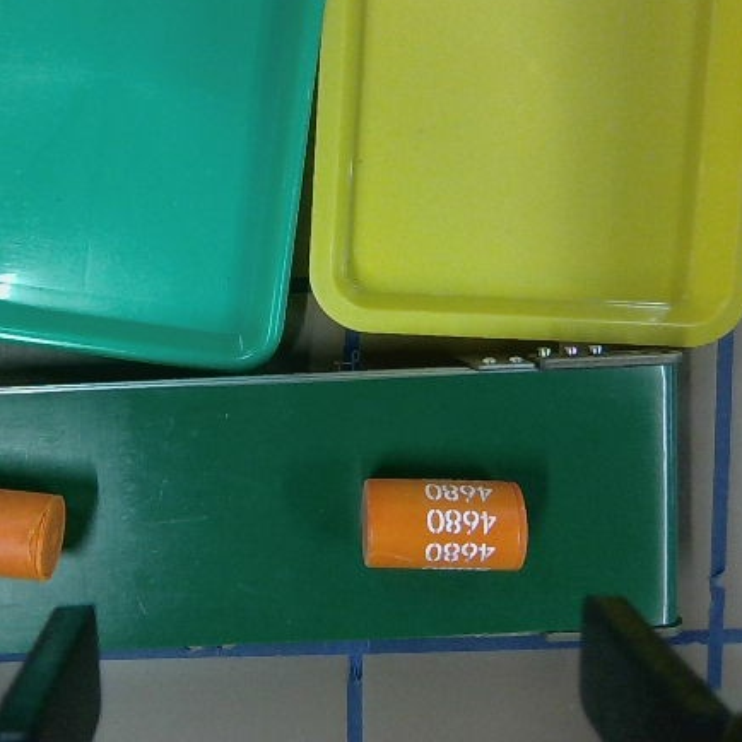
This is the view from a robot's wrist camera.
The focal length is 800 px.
Sideways distance, fingertips to the orange plastic cylinder at <421, 524>? Tell me briefly.
About 2.5 inches to the right.
How far off is the orange plastic cylinder at <421, 524> from whoever took this picture? Tell me briefly.
The orange plastic cylinder at <421, 524> sits about 16.3 inches away.
